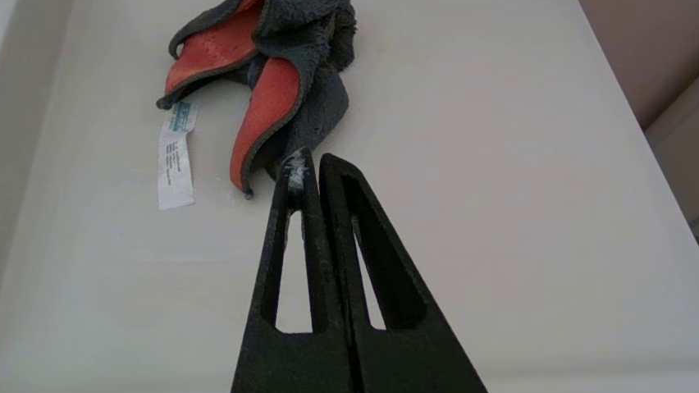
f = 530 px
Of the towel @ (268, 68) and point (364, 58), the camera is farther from point (364, 58).
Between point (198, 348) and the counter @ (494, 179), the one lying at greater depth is the counter @ (494, 179).
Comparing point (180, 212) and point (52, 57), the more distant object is point (52, 57).
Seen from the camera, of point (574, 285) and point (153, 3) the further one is point (153, 3).
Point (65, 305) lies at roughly 10.2 in from the camera.
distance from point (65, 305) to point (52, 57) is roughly 7.3 in
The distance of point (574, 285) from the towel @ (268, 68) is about 7.9 in.
